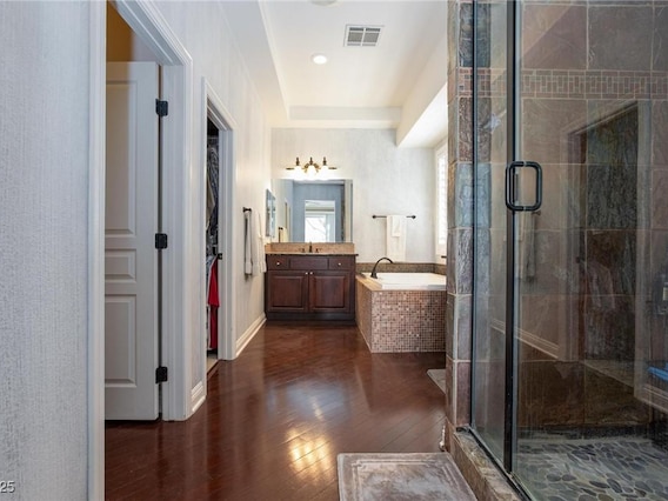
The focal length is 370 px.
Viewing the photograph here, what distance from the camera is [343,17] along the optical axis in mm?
3108

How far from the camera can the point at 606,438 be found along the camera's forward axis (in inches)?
65.4

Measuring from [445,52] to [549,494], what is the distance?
11.0 ft

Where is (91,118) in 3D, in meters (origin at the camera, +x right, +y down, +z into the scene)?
(-0.80, -0.44, 1.20)

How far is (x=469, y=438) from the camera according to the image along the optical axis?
1580 mm

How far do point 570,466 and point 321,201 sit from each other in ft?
14.0

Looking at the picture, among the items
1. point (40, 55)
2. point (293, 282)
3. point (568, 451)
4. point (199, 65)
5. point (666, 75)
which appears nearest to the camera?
point (40, 55)

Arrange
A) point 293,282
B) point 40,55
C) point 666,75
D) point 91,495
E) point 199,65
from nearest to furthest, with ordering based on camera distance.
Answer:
1. point 40,55
2. point 91,495
3. point 666,75
4. point 199,65
5. point 293,282

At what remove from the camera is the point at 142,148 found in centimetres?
194

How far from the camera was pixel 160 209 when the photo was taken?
1984 mm

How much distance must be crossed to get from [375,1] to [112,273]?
8.98ft

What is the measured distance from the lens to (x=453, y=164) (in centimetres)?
169

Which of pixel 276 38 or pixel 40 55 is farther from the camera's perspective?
pixel 276 38

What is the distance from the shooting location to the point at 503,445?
139 cm

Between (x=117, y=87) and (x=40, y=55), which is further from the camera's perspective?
(x=117, y=87)

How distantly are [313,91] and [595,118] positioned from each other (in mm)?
3312

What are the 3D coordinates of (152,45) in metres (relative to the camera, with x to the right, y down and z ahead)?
(-0.87, -0.98, 1.75)

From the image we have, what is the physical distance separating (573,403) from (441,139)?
3.83m

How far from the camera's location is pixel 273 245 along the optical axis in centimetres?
505

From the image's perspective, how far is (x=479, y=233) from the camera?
1.64m

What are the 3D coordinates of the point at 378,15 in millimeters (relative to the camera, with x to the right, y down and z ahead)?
(361, -1936, 3082)

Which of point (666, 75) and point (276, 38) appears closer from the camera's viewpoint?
point (666, 75)

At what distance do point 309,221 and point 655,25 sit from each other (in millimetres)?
3975
